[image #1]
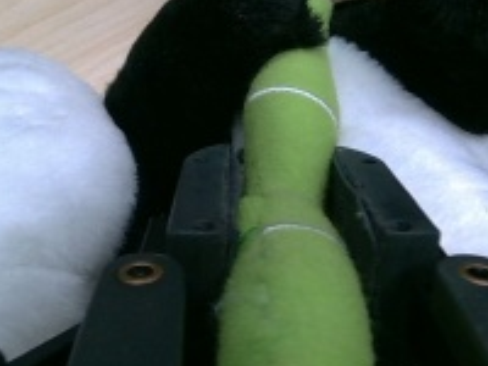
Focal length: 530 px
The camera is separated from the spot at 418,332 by 0.078 meters.
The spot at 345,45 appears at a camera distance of 0.147 meters.
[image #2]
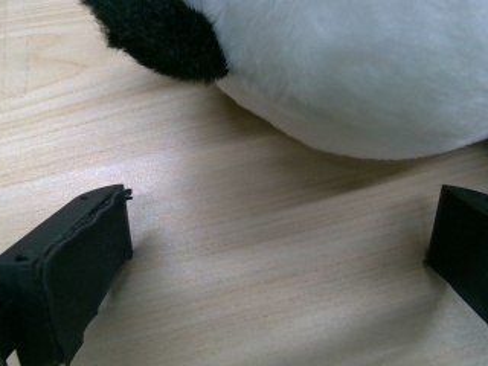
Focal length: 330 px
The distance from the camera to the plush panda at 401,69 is 0.054 meters.
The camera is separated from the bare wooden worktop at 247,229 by 0.104 meters.
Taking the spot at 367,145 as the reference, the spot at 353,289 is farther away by 0.022 meters.
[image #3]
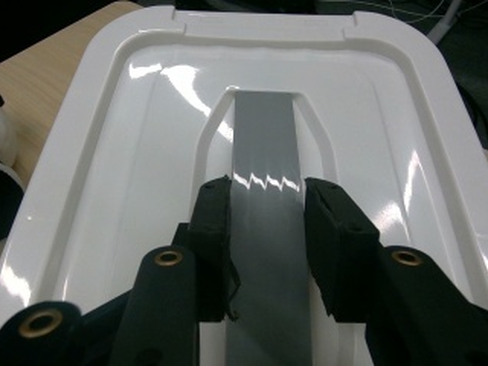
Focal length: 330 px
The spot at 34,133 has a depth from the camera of 0.407 meters.
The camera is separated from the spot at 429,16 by 1.731 meters.
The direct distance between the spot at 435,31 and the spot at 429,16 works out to 0.181 meters.
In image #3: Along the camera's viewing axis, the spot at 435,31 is 1.614 meters out.
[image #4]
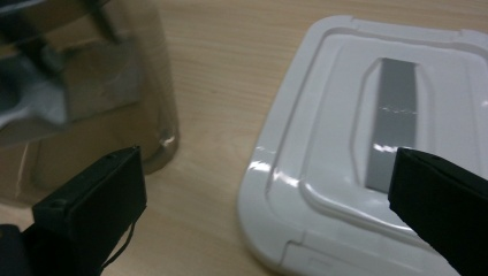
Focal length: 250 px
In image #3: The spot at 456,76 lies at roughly 1.487 meters from the camera.
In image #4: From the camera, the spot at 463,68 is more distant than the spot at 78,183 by 0.148 meters.
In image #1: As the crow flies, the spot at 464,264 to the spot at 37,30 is 0.222 meters.
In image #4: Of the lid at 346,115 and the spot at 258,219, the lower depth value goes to the spot at 258,219.
